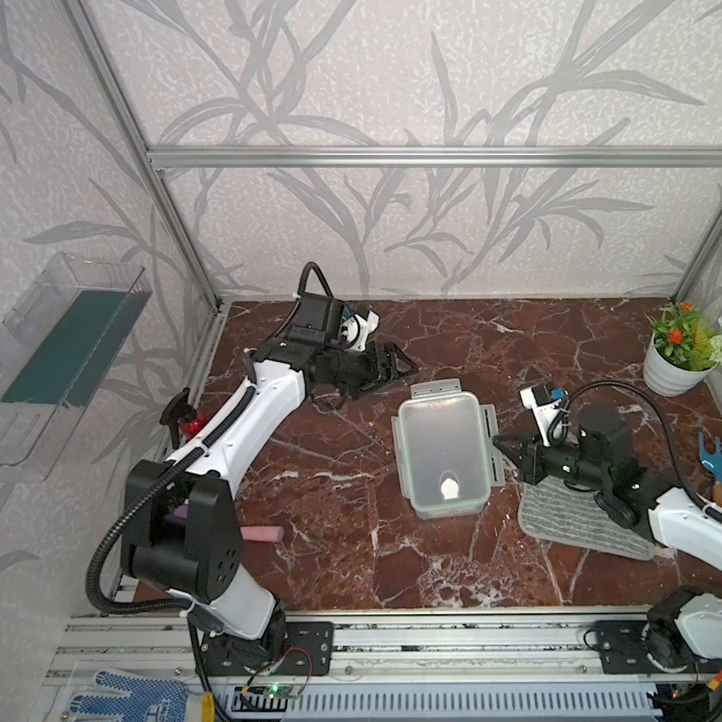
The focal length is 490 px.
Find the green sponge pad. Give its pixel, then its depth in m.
(73, 364), 0.638 m
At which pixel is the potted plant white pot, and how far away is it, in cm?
(661, 376), 99.0 cm
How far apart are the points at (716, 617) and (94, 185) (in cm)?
113.0
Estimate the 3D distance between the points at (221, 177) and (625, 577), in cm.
107.2
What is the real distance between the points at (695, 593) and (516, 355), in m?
0.576
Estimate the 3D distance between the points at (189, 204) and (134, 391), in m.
0.409
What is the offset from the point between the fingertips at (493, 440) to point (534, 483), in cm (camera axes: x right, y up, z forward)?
4.7, -4.6, -9.1
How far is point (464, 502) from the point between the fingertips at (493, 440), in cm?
11.9
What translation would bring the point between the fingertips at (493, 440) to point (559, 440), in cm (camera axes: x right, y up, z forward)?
8.8, 1.7, -8.3
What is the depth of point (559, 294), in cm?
125.9
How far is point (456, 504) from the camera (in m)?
0.823
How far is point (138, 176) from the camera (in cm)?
96.4
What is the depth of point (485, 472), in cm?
82.1
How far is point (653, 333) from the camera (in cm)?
100.1
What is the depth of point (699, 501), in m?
0.578
